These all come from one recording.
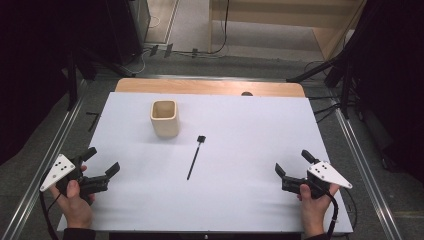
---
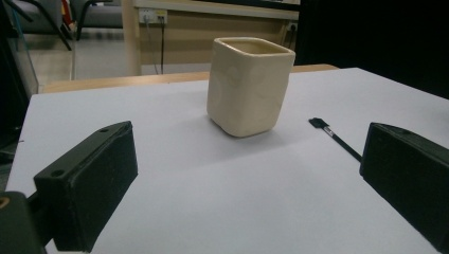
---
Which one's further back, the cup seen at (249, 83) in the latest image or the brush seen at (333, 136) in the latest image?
brush
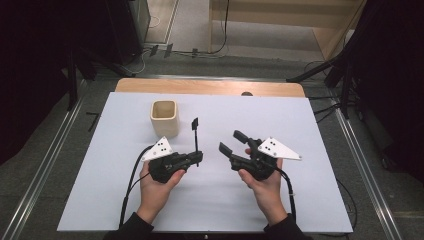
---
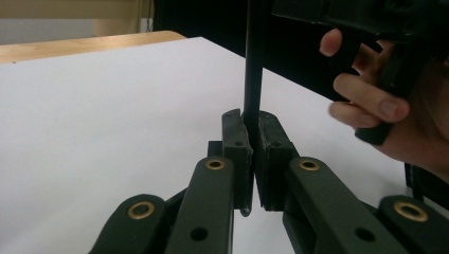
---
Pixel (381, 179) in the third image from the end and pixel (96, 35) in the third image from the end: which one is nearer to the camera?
pixel (381, 179) in the third image from the end
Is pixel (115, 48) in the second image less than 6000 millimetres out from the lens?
yes
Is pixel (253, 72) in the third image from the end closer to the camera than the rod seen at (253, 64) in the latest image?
no
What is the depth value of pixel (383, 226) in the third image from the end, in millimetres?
207
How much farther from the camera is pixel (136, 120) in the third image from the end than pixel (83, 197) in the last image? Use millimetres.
127
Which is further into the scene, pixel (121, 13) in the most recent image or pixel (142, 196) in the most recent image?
pixel (121, 13) in the most recent image
